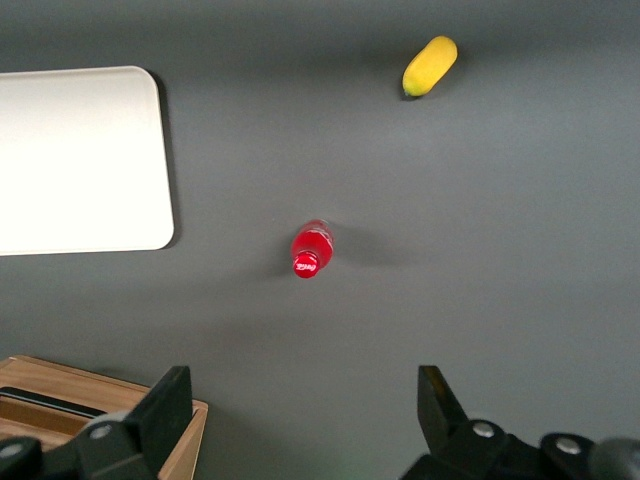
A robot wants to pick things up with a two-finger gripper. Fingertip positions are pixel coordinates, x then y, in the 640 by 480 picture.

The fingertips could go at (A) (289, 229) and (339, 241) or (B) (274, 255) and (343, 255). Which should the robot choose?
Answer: B

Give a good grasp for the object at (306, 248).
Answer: [[285, 248], [334, 260]]

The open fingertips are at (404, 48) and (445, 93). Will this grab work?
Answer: Yes

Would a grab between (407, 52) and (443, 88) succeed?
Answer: Yes

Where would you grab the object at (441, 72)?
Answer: [[410, 52], [443, 85]]

